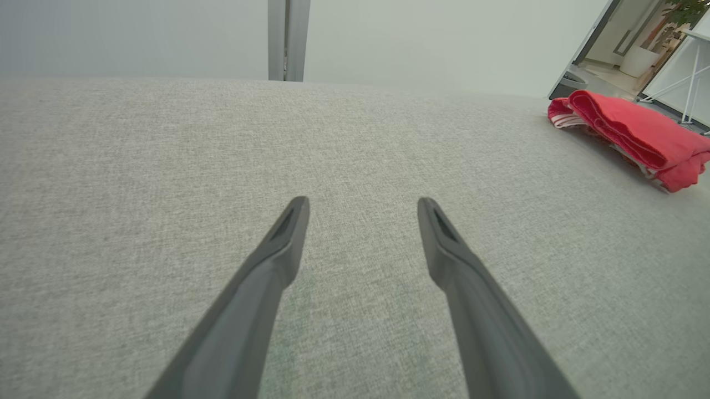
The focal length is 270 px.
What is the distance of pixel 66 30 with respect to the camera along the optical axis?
39.1cm

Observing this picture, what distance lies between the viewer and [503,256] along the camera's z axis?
0.17 metres

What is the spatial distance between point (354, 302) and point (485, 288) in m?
0.07

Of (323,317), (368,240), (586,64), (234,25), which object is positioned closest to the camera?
(323,317)

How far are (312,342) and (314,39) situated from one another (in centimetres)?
59.3

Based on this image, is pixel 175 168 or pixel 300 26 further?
pixel 300 26

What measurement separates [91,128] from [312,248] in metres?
0.17

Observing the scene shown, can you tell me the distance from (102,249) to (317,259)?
0.320 feet

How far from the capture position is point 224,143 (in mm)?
187

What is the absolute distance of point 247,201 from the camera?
0.15m

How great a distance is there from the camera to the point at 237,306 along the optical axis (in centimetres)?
6.3

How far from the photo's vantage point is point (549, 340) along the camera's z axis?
0.439ft

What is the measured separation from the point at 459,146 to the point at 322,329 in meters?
0.20

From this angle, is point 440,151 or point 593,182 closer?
point 440,151

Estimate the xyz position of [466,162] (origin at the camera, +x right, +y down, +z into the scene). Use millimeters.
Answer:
(97, -25, 233)

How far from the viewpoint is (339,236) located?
149 millimetres

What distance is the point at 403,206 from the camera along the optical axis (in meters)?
0.18

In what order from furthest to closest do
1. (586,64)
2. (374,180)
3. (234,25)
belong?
(586,64) → (234,25) → (374,180)

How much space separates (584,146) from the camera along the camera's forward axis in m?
0.34

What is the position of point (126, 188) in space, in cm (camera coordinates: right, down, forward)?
(-12.5, -0.2, 14.3)

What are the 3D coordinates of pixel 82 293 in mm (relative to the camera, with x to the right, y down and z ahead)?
(-110, 42, 103)

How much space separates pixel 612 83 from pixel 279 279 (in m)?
4.70

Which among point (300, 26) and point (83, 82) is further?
point (300, 26)
